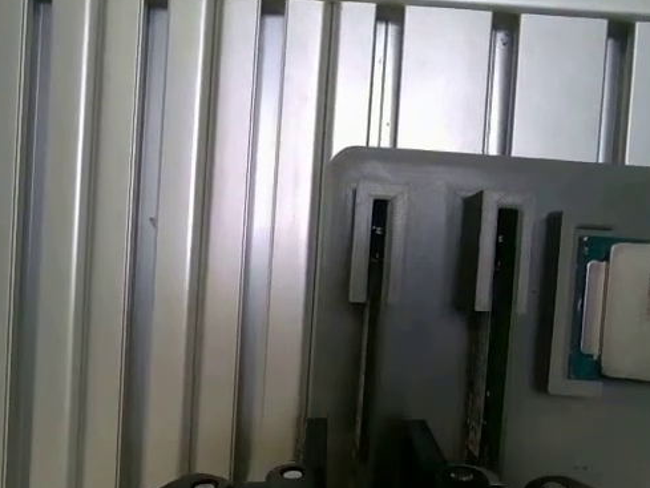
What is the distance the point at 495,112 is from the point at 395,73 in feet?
0.12

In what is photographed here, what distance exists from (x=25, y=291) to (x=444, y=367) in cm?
14.7

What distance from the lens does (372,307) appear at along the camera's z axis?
17.0cm

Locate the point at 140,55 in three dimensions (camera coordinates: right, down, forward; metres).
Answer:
(-0.064, -0.065, 0.184)

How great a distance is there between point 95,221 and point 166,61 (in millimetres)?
61

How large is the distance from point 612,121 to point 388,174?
0.270 feet

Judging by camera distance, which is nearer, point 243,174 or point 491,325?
point 491,325

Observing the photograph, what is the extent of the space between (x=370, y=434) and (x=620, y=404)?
0.08m

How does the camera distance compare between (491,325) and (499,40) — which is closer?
(491,325)

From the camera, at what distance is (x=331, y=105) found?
18.3cm

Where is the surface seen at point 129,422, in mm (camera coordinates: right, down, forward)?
(-69, 63, 181)

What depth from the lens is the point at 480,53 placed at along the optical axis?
7.18 inches

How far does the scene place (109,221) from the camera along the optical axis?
0.18 meters

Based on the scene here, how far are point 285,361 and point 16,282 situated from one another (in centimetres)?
9.8

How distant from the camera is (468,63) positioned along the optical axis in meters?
0.18

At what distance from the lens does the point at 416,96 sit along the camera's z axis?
18.2 cm

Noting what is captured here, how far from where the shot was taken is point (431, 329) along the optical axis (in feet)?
0.56

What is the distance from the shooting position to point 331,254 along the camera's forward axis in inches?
6.84

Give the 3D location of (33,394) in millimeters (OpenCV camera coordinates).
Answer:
(-102, 53, 180)

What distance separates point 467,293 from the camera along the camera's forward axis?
0.528 feet

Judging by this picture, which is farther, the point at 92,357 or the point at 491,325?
the point at 92,357
